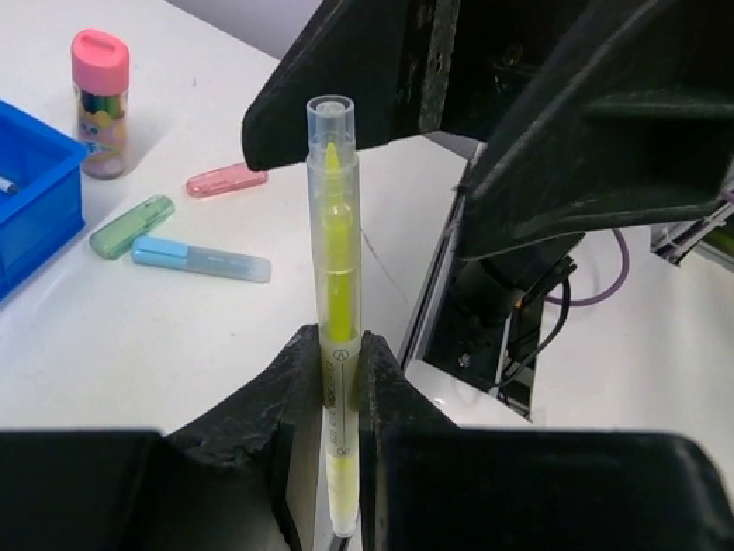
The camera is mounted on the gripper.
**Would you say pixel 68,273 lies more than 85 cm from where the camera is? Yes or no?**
no

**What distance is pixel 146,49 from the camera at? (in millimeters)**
Close to 642 mm.

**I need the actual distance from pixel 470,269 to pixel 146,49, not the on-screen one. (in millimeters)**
Best guess: 452 mm.

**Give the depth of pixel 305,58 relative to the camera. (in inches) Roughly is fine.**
5 in.

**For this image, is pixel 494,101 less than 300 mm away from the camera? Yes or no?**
yes

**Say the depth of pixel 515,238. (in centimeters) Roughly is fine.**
Its depth is about 10 cm.

